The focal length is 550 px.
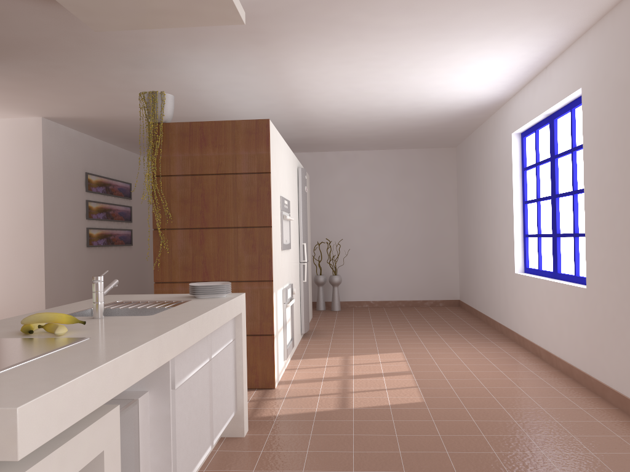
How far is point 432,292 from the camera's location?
28.2ft

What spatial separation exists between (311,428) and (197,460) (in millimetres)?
1029

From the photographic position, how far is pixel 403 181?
340 inches

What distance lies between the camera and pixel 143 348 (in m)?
1.63

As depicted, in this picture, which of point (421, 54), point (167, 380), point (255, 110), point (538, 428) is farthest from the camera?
point (255, 110)

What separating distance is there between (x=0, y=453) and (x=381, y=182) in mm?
7922

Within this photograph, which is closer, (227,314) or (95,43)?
(227,314)

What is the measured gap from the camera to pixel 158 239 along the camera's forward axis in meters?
4.09

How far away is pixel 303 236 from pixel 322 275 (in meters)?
2.54

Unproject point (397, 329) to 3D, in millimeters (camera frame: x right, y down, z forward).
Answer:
(979, 1118, 6500)

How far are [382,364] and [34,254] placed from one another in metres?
3.95

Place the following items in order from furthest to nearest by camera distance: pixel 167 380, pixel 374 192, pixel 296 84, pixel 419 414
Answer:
1. pixel 374 192
2. pixel 296 84
3. pixel 419 414
4. pixel 167 380

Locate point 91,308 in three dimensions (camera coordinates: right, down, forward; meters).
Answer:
(-1.06, 0.34, 2.59)

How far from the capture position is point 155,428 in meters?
2.02

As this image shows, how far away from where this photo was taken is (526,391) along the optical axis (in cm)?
383

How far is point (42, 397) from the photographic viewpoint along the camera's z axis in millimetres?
1100

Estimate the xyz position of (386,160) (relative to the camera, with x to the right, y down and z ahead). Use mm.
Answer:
(1138, -1197, 8664)

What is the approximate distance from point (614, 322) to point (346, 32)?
2576 mm

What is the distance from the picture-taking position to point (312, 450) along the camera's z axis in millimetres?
2837

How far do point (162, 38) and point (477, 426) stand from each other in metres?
3.20

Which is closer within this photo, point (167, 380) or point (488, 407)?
point (167, 380)

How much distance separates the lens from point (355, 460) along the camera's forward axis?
270 centimetres

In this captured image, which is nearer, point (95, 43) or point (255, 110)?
point (95, 43)
